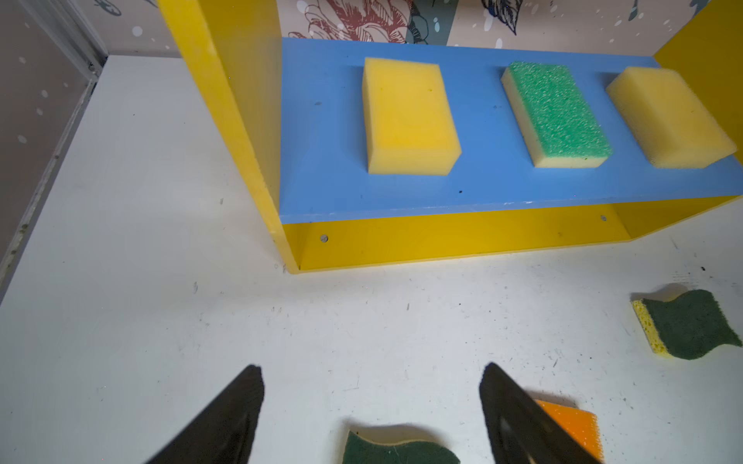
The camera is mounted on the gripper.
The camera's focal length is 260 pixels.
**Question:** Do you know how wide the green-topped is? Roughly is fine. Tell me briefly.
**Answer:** To grasp the green-topped, the gripper must open about 72 mm.

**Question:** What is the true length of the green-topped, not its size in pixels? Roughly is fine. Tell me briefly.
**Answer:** Along its longest axis, the green-topped measures 113 mm.

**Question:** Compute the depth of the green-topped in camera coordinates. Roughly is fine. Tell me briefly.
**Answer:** Relative to the camera, the green-topped sits at a depth of 248 mm.

